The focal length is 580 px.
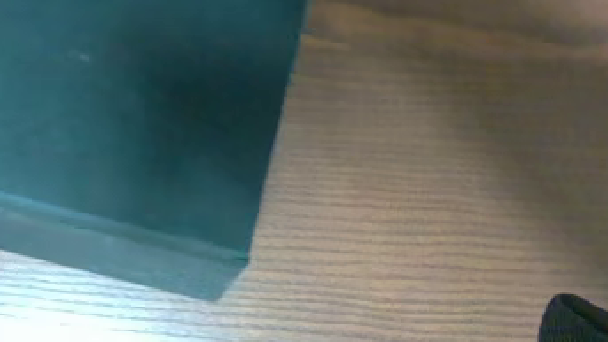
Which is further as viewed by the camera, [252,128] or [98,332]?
[98,332]

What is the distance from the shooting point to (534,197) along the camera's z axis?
29.8 cm

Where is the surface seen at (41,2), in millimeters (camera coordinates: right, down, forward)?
(-85, -54, 176)

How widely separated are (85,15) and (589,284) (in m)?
0.265

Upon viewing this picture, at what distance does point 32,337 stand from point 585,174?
277 millimetres

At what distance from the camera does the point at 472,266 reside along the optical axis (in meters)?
0.290

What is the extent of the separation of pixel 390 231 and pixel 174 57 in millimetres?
145

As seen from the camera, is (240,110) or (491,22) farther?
(491,22)

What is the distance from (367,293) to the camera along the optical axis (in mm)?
279

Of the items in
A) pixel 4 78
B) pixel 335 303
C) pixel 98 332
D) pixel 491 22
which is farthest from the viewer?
pixel 491 22

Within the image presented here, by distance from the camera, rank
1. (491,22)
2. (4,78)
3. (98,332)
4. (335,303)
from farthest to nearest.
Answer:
(491,22)
(335,303)
(98,332)
(4,78)

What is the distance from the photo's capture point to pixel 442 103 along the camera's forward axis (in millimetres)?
291

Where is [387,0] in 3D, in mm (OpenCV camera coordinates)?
(41, -86, 289)

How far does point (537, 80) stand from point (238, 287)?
18.3 centimetres

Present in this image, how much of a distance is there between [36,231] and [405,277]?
16.9 cm

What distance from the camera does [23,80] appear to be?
0.572 feet

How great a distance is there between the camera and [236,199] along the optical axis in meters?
0.183

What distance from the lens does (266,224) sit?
27.3 cm

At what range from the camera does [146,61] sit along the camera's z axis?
181mm

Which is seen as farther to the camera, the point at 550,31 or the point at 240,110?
the point at 550,31

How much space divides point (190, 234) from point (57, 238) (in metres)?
0.053

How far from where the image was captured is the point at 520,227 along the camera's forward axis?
0.295m

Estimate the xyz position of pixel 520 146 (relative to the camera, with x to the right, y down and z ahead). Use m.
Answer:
(0.107, -0.013, 0.298)
